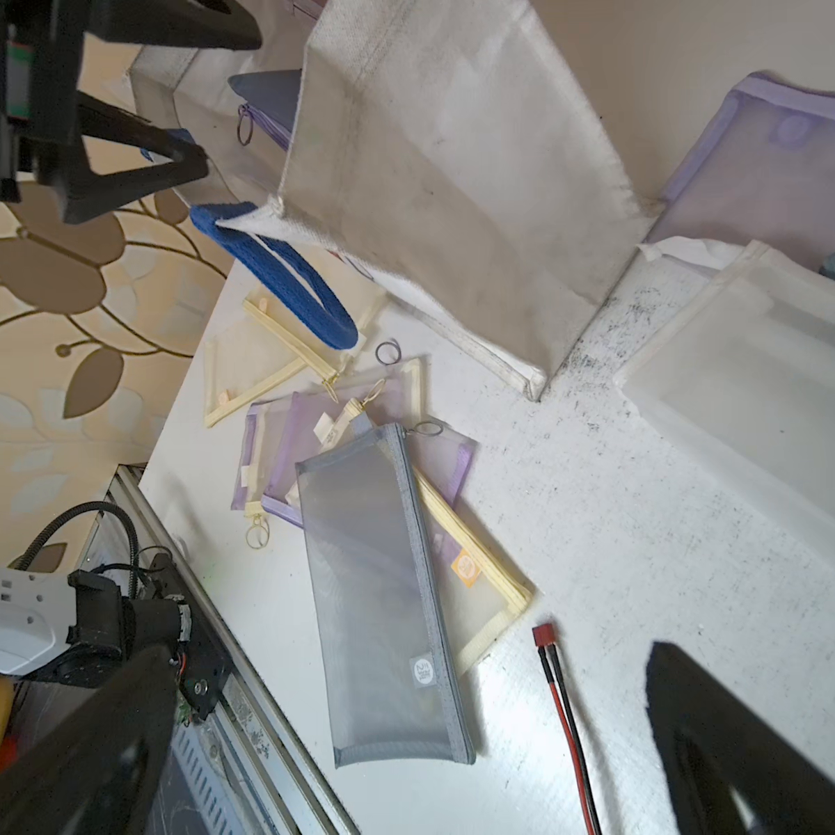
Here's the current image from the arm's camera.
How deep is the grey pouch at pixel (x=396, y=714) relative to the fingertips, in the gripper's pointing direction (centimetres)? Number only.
15.9
